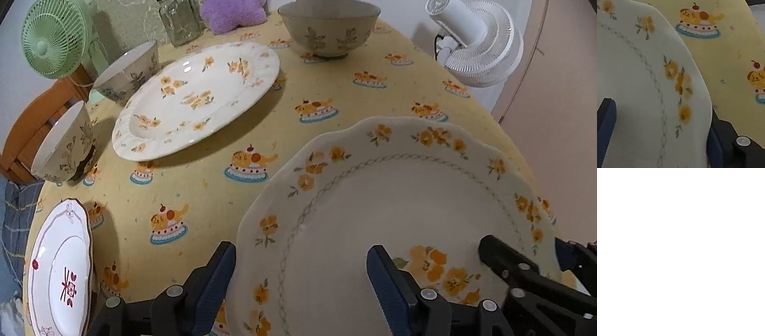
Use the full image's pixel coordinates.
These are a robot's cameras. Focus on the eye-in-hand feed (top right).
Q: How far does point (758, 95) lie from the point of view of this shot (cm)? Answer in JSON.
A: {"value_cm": 14.0}
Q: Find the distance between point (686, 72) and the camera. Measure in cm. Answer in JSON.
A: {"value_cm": 10.7}
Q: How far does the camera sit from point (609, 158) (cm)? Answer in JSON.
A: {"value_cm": 11.3}
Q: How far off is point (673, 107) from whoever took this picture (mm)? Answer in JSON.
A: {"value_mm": 111}
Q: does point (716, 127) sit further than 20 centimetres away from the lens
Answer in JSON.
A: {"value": false}
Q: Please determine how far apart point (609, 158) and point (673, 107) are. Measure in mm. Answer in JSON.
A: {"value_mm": 54}
